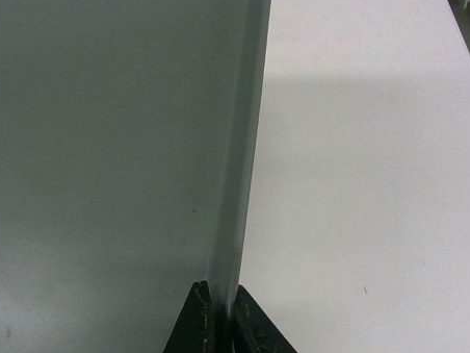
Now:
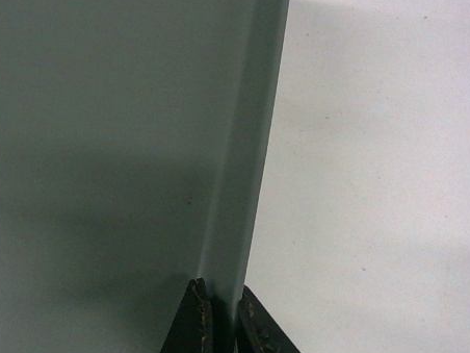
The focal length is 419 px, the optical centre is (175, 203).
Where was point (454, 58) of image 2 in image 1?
out of view
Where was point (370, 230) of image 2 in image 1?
[318, 76]
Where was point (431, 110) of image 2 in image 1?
[341, 11]
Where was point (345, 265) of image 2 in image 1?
[307, 95]
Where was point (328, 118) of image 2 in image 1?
[281, 32]
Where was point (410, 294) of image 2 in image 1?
[348, 97]
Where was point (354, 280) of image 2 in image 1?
[314, 100]
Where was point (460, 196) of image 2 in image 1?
[367, 46]
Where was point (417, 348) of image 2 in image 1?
[358, 120]
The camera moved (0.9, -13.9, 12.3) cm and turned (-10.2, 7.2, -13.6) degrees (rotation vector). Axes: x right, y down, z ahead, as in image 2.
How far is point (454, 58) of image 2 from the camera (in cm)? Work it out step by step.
Same point in image 1: out of view, so can't triangulate
Estimated depth ~ 21.3 cm
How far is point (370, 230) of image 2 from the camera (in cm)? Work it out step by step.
Same point in image 1: (318, 76)
Lens distortion: small
Corrected for the turn = (318, 76) rotated by (10.2, -7.2, 13.6) degrees = (304, 30)
Disparity in y = 30 - 230 = -200 px
Pixels from centre = 30 - 203 = -173 px
Depth = (focal length * move down - pixels from centre * move ahead) / disparity = (419 * (-13.9) - (-173) * 12.3) / (-200) = (-5824.1 - (-2127.9)) / (-200) = -3696.2 / (-200) = 18.5 cm
